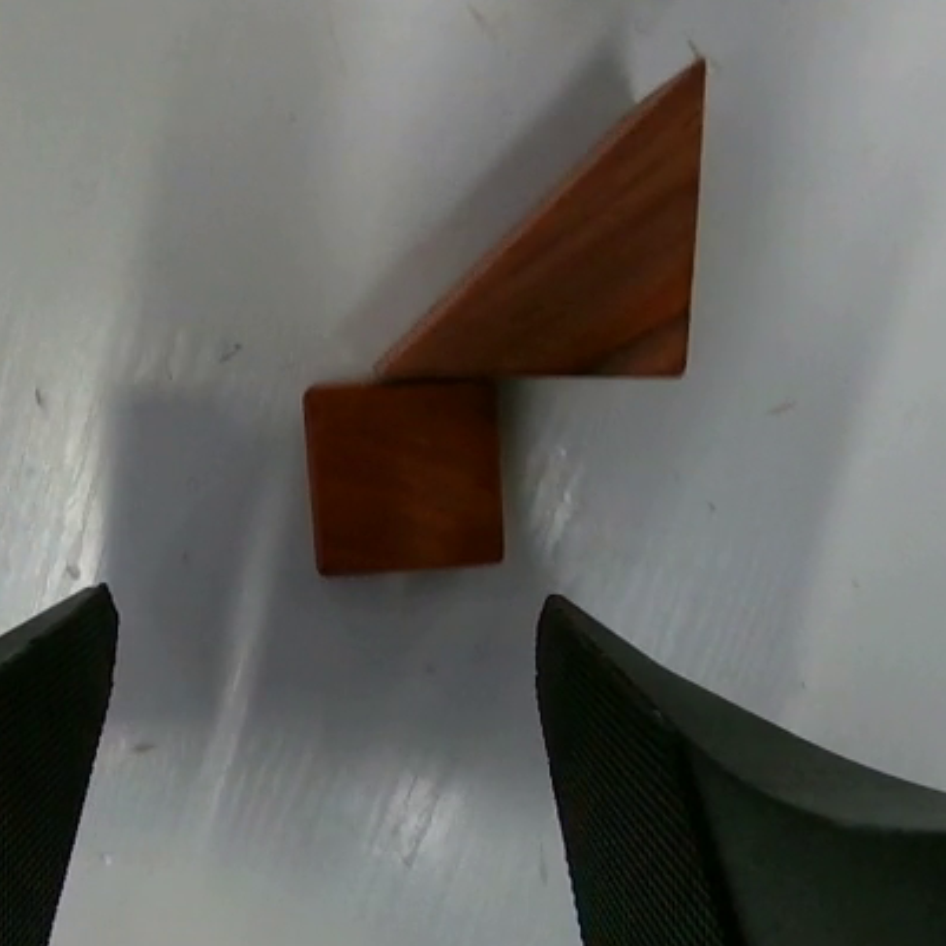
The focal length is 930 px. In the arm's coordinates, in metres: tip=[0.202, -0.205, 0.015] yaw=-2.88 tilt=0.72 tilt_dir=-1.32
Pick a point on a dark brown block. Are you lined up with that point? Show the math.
Dark brown block: pixel (404, 468)
Where the gripper would land if lowered straight down: (323, 590)
Error right in the image ≈ 0.013 m
Error up in the image ≈ 0.024 m
Image right, in the arm's axes = (cos(yaw), sin(yaw)) = (cos(-2.88), sin(-2.88)) = (-0.966, -0.259)
Image up, in the arm's axes = (-sin(yaw), cos(yaw)) = (0.259, -0.966)
Move = error right × image right + error up × image up = 0.013 × (-0.966, -0.259) + 0.024 × (0.259, -0.966) = (-0.006, -0.027) m
Goal = tip + move = (0.202, -0.205) + (-0.006, -0.027) = (0.196, -0.232) m
Length of the move = √((-0.006)² + (-0.027)²) = 0.028 m
Lined up (within 0.02 m)? 0.028 ≥ 0.02, so no
